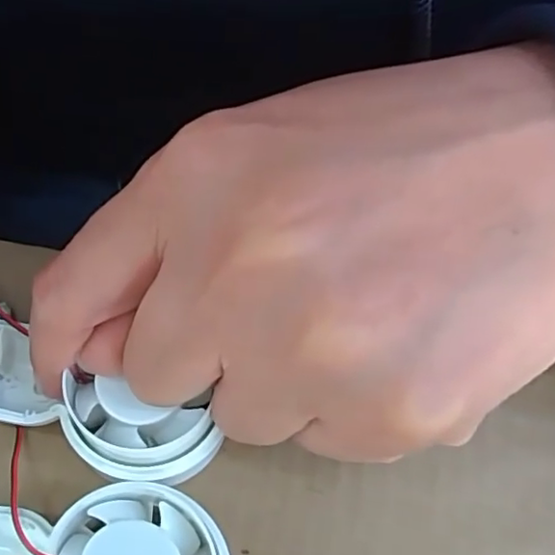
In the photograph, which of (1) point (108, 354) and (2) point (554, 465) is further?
(2) point (554, 465)

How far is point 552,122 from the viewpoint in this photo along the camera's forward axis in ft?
0.414

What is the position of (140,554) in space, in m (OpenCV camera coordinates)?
(-0.031, 0.064, 0.128)

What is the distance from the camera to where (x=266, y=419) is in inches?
5.18

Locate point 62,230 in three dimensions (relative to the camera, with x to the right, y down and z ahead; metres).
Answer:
(-0.072, -0.015, 0.196)

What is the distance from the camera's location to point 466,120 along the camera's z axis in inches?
4.88

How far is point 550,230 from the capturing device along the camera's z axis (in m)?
0.120

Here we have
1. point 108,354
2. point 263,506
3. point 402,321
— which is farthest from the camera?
point 263,506

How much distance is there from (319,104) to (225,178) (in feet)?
0.081

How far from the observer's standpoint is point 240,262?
111mm

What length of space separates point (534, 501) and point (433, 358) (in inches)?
3.53

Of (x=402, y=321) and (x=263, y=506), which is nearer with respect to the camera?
(x=402, y=321)

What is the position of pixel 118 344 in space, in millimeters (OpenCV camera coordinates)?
(-38, 16, 140)

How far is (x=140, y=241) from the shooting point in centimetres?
12.5

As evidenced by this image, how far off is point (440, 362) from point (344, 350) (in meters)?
0.017

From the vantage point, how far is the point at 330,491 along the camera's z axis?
16.8 cm

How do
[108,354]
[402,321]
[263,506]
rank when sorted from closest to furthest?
[402,321], [108,354], [263,506]

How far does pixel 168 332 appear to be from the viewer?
0.124 metres

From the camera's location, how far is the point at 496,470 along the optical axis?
177 mm

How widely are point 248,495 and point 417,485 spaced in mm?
47
